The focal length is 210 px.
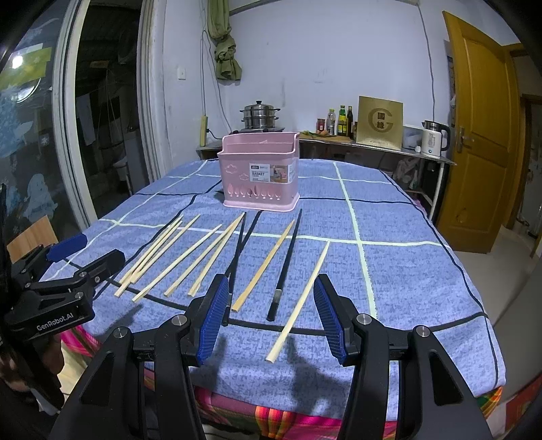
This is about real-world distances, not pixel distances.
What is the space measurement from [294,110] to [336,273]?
1.664m

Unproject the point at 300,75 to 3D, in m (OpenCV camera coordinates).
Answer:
(0.251, -1.246, 1.366)

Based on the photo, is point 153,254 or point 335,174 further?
point 335,174

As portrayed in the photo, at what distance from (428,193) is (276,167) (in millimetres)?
1496

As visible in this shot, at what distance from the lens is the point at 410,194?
4.497 feet

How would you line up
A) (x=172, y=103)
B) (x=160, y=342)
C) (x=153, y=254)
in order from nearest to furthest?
(x=160, y=342), (x=153, y=254), (x=172, y=103)

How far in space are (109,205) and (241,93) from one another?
2.331m

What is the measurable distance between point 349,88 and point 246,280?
1709 millimetres

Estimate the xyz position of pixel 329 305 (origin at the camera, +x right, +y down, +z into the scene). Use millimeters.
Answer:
(27, 36, 87)

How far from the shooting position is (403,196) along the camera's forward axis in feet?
1.410

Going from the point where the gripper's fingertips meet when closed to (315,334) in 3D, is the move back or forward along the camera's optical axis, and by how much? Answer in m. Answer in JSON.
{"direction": "forward", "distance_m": 0.040}

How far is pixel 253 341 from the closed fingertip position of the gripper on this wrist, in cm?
7.8

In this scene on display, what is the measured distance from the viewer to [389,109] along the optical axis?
0.937 meters

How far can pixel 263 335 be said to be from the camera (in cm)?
17.2

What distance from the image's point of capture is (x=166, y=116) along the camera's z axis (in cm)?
108.2

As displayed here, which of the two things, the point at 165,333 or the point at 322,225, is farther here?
the point at 322,225

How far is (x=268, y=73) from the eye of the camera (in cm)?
142.9

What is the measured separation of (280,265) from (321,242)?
75mm

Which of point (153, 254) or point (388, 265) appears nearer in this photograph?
point (388, 265)

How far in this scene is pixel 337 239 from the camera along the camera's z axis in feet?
0.980

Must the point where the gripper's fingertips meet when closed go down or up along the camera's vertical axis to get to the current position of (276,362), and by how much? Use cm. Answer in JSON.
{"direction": "down", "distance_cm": 7.6}

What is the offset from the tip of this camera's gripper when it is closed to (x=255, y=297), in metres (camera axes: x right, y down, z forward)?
(-0.017, 0.039, 0.085)

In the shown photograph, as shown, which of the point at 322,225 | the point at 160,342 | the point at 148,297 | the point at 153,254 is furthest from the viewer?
the point at 322,225

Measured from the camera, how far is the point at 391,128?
0.996 meters

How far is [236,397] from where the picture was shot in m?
0.113

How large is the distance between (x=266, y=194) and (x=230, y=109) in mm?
1692

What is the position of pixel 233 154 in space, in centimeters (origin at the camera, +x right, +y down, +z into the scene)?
(-6.6, -13.3, 36.0)
